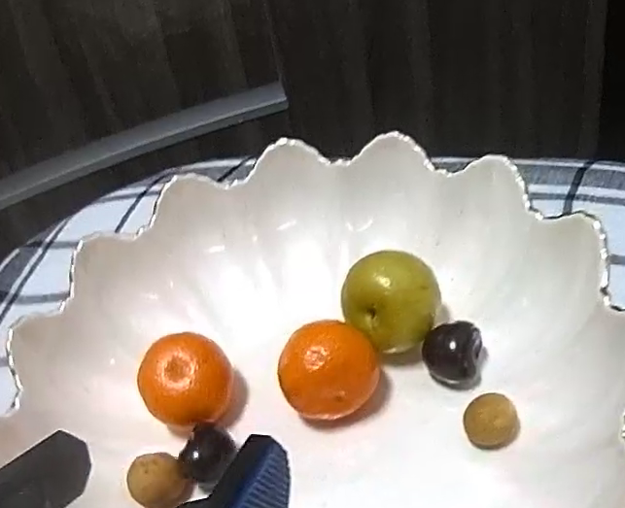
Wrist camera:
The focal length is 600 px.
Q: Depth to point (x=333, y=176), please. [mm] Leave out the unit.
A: 326
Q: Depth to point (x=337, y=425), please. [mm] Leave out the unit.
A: 264
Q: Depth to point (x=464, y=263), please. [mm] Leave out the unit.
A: 289
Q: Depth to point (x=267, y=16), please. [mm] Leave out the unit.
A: 621
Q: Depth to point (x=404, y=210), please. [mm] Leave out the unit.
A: 312
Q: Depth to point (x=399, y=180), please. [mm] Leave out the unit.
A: 312
